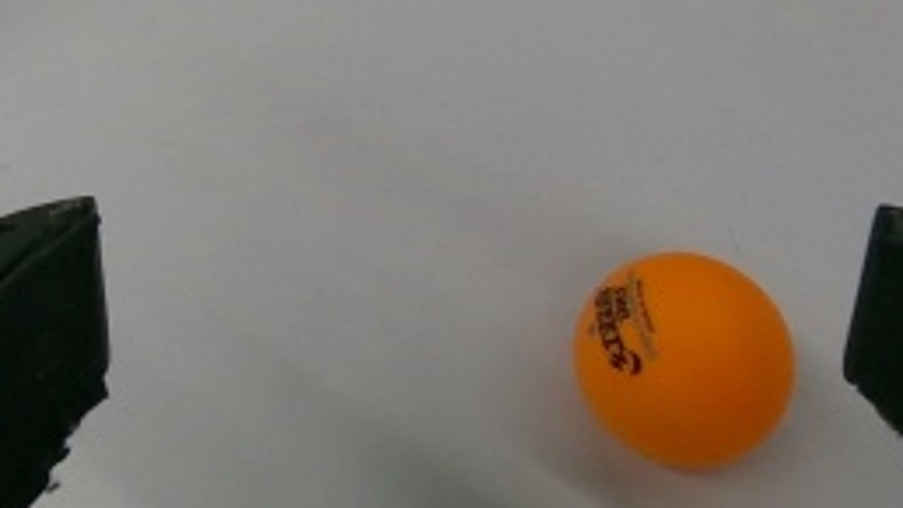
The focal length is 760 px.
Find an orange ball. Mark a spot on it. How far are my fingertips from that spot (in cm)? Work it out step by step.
Where the fingertips would meet: pixel (457, 208), depth: about 11.2 cm
Orange ball: pixel (684, 362), depth: about 13.1 cm
Forward = object depth - fingertip depth = 13.1 - 11.2 = 1.9 cm
Right of the fingertips: about 4.1 cm
Down from the fingertips: about 2.8 cm
Distance = sqrt(forward^2 + right^2 + down^2) = sqrt(1.9^2 + 4.1^2 + 2.8^2) = 5.3 cm
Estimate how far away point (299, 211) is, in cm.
19.1
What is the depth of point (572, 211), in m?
0.189
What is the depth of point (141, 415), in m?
0.162
